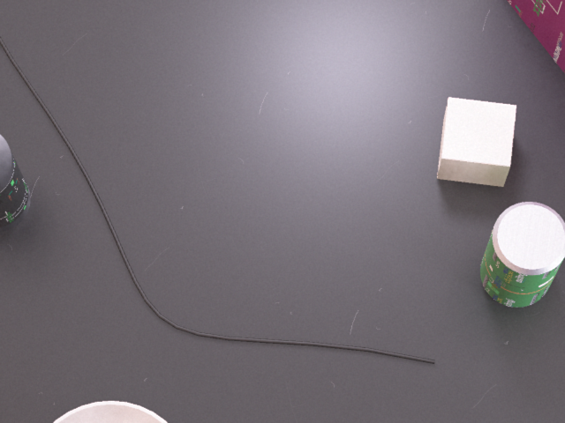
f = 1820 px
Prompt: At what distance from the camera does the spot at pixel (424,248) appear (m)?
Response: 1.69

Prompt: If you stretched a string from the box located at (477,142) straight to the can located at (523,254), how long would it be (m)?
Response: 0.14

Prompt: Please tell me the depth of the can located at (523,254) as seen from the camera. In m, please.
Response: 1.56

